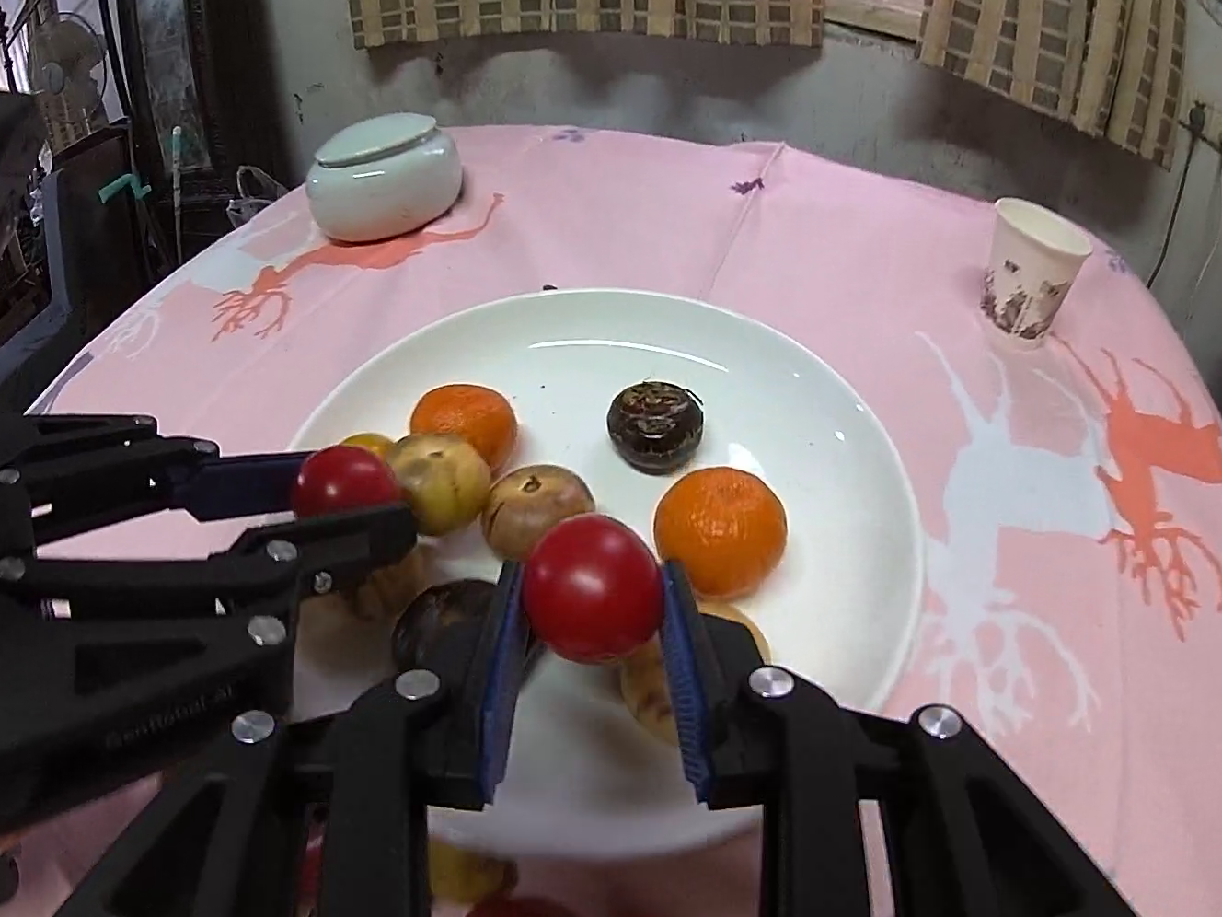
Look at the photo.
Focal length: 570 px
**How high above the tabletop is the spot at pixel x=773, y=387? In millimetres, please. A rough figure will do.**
15 mm

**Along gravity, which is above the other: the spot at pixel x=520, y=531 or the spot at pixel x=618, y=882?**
the spot at pixel x=520, y=531

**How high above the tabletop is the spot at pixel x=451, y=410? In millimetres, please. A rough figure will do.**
39 mm

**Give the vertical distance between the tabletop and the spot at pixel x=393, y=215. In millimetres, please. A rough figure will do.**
16 mm

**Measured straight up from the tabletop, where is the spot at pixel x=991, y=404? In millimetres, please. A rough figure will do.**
0 mm

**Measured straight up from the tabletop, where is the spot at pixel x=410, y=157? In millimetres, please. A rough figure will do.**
56 mm

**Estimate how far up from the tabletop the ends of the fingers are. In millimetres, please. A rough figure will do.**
73 mm

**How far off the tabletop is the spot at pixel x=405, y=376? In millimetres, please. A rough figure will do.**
21 mm

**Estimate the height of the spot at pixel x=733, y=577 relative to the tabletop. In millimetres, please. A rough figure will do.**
30 mm

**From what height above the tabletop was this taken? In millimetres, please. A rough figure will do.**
194 mm

